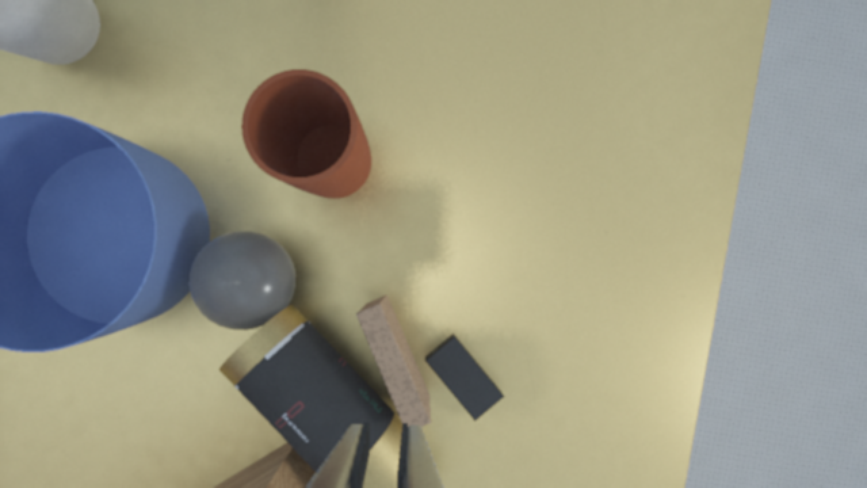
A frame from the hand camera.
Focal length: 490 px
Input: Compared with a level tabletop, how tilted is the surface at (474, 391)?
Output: 0 degrees.
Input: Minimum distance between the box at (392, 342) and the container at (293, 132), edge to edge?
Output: 3.0 inches.
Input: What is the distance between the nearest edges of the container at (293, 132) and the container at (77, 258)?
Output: 2.6 inches.
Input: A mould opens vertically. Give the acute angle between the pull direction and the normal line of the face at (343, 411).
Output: 32 degrees.
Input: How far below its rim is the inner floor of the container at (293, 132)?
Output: 3.8 inches.
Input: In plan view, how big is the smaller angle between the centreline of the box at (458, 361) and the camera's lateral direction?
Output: 50 degrees.
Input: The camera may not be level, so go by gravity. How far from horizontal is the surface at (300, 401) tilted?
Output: 5 degrees.
